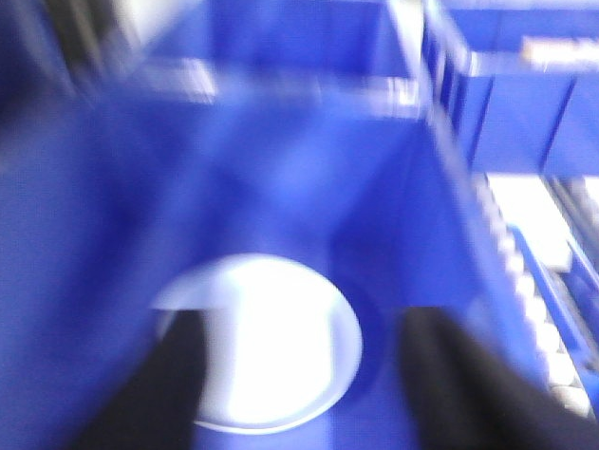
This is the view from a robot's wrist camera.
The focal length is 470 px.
point (483, 167)-the white plate at (266, 344) closer to camera: The white plate at (266, 344).
further back: point (554, 174) or point (288, 314): Point (554, 174).
camera range to the blue bin at (280, 178): 19.3 inches.
point (570, 193) depth value: 25.7 inches.
Distance (the white plate at (266, 344), point (570, 193)): 19.3 inches.
viewer distance to point (270, 190): 19.8 inches.
